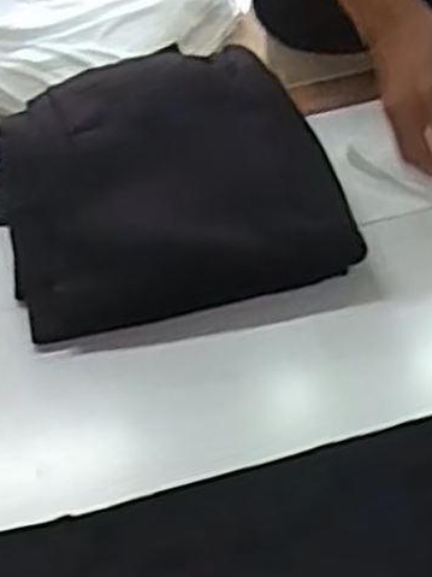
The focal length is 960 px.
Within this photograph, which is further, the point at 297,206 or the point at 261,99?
the point at 261,99

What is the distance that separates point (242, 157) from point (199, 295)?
5.01 inches

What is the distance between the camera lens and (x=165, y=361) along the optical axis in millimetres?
755

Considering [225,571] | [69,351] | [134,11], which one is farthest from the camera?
[134,11]

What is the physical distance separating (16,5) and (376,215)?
1.590m

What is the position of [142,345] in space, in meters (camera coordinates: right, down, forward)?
(-0.059, 0.045, 0.775)

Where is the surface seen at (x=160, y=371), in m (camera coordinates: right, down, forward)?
(-0.043, 0.063, 0.747)

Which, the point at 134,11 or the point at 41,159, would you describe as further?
the point at 134,11

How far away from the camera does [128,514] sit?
0.666 m

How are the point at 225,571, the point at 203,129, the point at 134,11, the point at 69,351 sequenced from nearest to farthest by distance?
the point at 225,571 → the point at 69,351 → the point at 203,129 → the point at 134,11

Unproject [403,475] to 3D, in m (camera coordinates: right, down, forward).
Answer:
(0.127, 0.126, 0.676)

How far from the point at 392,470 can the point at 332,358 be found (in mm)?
99

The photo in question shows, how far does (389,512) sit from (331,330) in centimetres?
15.4

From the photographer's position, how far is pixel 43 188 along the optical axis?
84.5cm

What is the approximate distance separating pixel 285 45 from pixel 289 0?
0.071m

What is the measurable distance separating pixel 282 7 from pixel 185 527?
2.026 ft

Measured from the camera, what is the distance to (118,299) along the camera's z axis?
0.772 metres

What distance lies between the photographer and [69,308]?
30.21 inches

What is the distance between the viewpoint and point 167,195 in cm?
79.8

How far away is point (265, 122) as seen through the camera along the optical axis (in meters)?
0.831

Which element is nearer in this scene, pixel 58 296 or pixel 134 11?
pixel 58 296

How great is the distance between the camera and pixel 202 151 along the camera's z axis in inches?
32.62

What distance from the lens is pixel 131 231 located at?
2.557 feet
